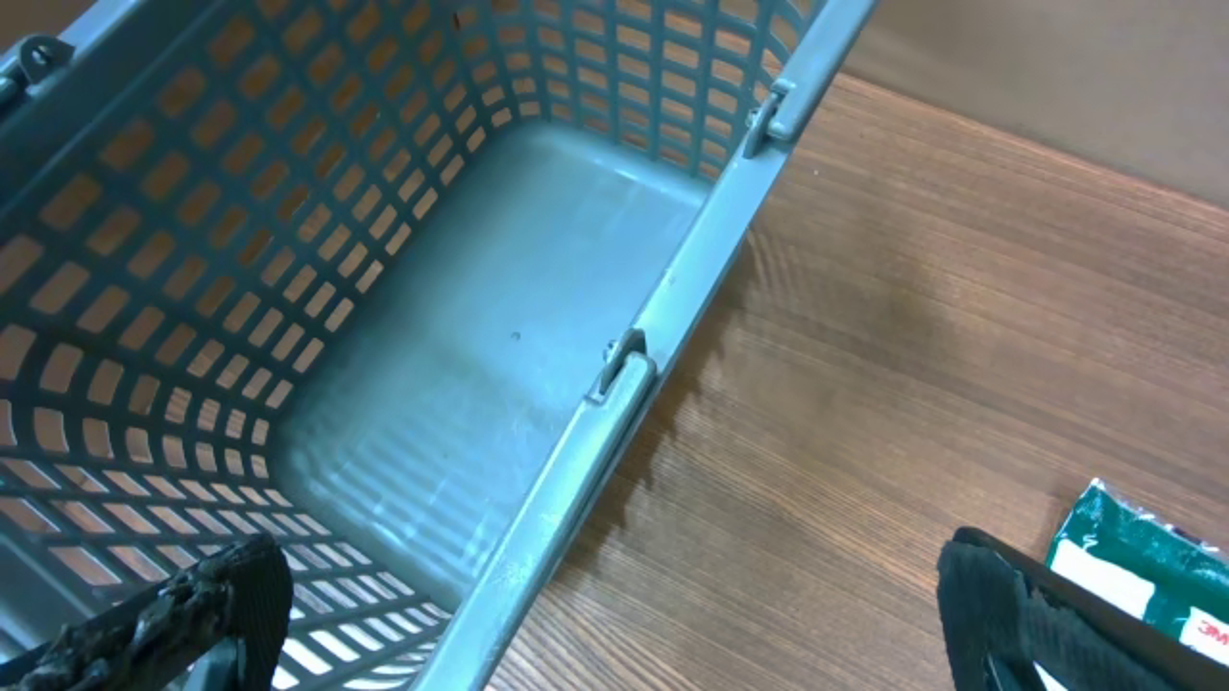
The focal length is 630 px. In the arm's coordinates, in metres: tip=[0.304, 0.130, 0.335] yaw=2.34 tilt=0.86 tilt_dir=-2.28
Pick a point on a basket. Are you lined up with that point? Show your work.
Basket: at (479, 382)
Where the gripper would land if it went straight down: (664, 597)
Gap right in the picture ≈ -0.130 m
Gap up in the picture ≈ 0.144 m
Picture right, in the arm's axes = (cos(yaw), sin(yaw)) = (cos(2.34), sin(2.34)) = (-0.696, 0.718)
Picture up, in the arm's axes = (-sin(yaw), cos(yaw)) = (-0.718, -0.696)
Move = gap right × picture right + gap up × picture up = -0.130 × (-0.696, 0.718) + 0.144 × (-0.718, -0.696) = (-0.013, -0.194) m
New position = tip + move = (0.304, 0.130) + (-0.013, -0.194) = (0.291, -0.064) m
Distance to move = √((-0.013)² + (-0.194)²) = 0.194 m
Lined up (within 0.02 m)? 0.194 ≥ 0.02, so no
